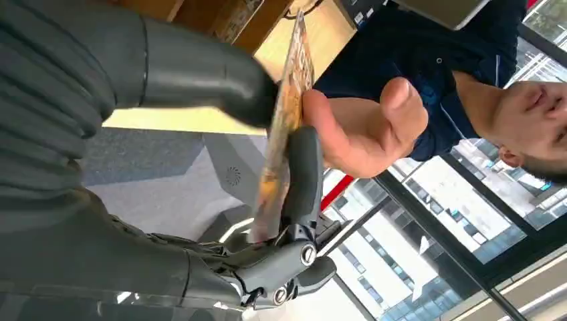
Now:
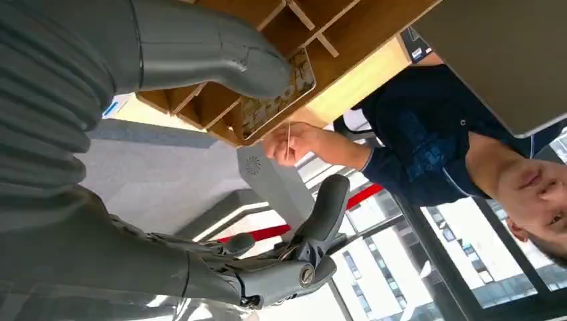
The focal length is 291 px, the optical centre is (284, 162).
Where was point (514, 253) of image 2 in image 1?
[499, 209]
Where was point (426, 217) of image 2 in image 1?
[412, 194]
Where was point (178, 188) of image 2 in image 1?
[164, 222]
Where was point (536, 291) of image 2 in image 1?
[526, 235]
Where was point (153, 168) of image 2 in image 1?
[133, 207]
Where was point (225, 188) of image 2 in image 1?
[211, 213]
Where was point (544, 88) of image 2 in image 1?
out of view
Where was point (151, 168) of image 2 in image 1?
[131, 206]
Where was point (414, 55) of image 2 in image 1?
[356, 20]
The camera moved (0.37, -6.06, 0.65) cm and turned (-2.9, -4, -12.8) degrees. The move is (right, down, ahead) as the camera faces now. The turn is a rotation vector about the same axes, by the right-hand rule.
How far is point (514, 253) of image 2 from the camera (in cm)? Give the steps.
Match in image 1: (499, 209)
Lens distortion: small
With the camera's turn undone = (499, 209) rotated by (2.9, 4, 12.8) degrees = (514, 247)
Parallax in y = 247 - 253 = -6 px, too small to triangulate
Depth ~ 268.6 cm
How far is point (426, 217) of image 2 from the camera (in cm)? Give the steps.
Match in image 1: (412, 194)
Lens distortion: small
With the camera's turn undone = (412, 194) rotated by (2.9, 4, 12.8) degrees = (427, 211)
Parallax in y = 211 - 217 = -6 px, too small to triangulate
Depth ~ 302.7 cm
